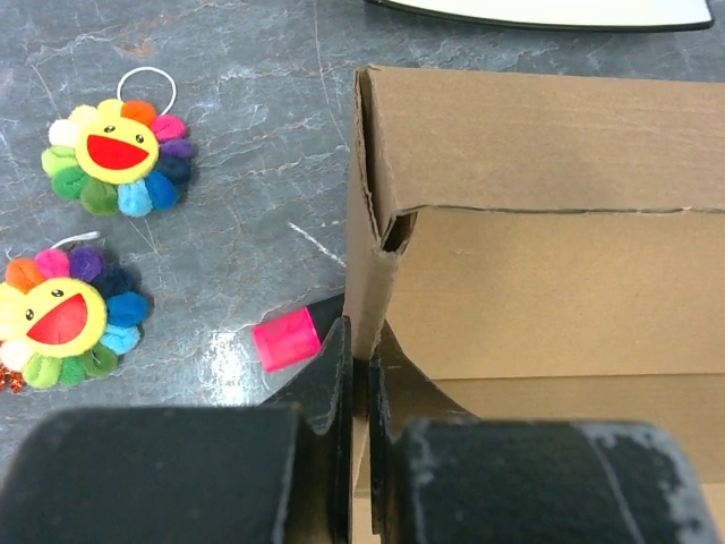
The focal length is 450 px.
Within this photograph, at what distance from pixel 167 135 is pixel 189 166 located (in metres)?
0.02

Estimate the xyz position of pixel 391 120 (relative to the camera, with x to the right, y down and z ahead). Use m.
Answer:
(0.005, -0.034, 0.098)

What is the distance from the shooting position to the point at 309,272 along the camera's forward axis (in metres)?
0.26

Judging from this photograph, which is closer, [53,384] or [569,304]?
[569,304]

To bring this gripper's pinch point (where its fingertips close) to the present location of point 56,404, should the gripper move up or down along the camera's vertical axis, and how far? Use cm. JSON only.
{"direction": "down", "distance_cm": 5.1}

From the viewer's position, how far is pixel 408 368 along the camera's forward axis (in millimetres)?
101

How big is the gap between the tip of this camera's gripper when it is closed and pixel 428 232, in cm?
4.3

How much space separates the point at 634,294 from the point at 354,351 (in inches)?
6.28

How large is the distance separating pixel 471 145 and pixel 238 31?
0.23m

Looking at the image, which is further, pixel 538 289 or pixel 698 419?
pixel 698 419

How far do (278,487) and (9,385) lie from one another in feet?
0.89

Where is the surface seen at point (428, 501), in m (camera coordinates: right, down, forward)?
(0.004, 0.016, 0.031)

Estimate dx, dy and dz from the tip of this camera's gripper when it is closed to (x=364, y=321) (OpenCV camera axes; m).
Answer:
(0.001, -0.008, -0.050)

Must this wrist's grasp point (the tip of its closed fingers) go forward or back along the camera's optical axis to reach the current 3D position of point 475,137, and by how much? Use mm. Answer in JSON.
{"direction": "back", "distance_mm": 54}

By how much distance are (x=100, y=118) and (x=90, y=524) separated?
0.850 ft

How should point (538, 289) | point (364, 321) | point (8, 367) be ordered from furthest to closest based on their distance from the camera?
point (8, 367) → point (538, 289) → point (364, 321)

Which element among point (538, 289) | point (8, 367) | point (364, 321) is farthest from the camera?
point (8, 367)

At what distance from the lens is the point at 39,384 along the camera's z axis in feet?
0.73

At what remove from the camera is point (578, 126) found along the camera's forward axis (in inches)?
4.06

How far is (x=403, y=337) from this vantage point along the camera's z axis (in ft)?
0.69

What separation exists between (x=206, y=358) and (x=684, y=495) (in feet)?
0.80

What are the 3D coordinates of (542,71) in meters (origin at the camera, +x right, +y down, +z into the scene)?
(0.114, -0.133, 0.290)

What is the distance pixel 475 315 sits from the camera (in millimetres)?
207

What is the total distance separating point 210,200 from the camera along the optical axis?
0.25 meters

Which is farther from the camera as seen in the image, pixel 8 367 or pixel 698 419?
pixel 698 419

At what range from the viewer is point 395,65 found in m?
0.28

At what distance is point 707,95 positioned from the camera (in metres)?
0.12
